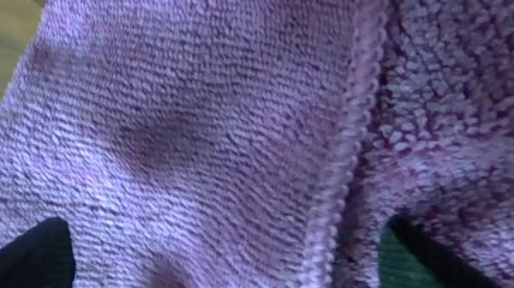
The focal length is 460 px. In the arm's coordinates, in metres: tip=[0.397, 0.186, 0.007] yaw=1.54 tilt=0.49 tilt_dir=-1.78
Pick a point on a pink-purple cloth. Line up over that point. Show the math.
Pink-purple cloth: at (356, 40)
Spot straight below the gripper: (229, 243)
Gap right in the image ≈ 0.021 m
Gap up in the image ≈ 0.046 m
Image right, in the arm's axes = (cos(yaw), sin(yaw)) = (cos(1.54), sin(1.54)) = (0.031, 1.000)
Image up, in the arm's axes = (-sin(yaw), cos(yaw)) = (-1.000, 0.031)
Move = gap right × image right + gap up × image up = 0.021 × (0.031, 1.000) + 0.046 × (-1.000, 0.031) = (-0.045, 0.022) m
Target = tip + move = (0.397, 0.186) + (-0.045, 0.022) = (0.352, 0.208) m
Length of the move = √((-0.045)² + 0.022²) = 0.050 m
Already lined up (within 0.02 m)? 0.050 ≥ 0.02, so no
